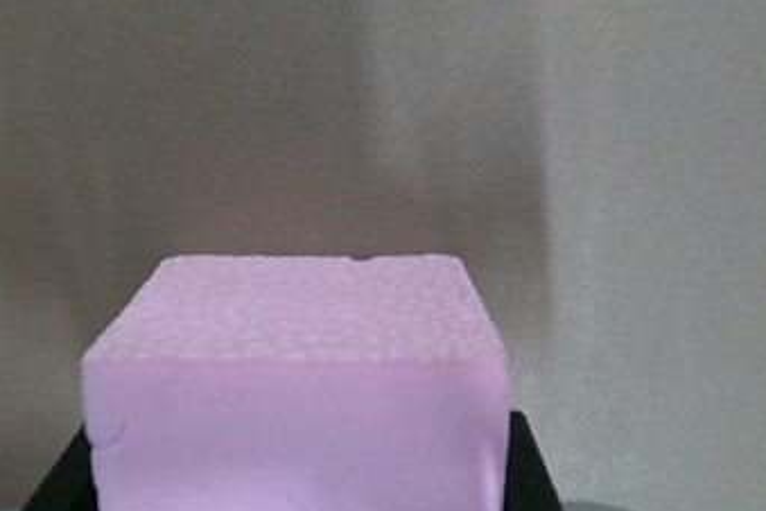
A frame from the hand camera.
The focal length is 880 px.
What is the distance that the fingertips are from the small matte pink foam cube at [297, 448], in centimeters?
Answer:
approximately 5.0 cm
